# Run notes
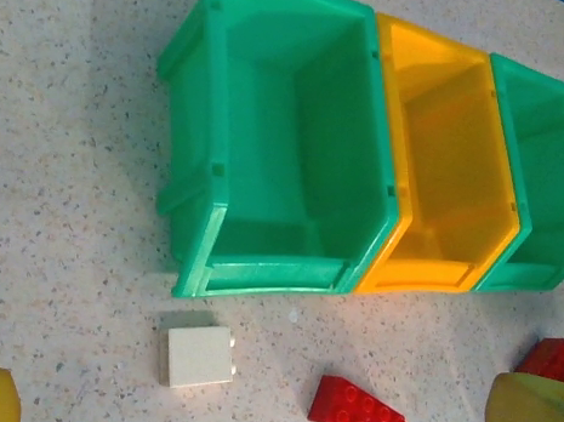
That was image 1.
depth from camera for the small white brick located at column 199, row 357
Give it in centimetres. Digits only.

26.0

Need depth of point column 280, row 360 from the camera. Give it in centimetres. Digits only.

30.6

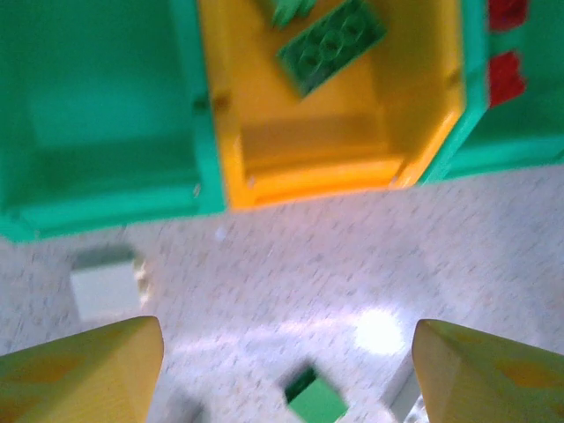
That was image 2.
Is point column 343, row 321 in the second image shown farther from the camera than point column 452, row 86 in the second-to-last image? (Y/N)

N

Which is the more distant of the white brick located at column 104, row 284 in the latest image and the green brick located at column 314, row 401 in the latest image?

green brick

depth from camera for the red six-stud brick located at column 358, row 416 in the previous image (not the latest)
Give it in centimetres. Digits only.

30.5

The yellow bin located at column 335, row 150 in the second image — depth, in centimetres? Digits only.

23.5

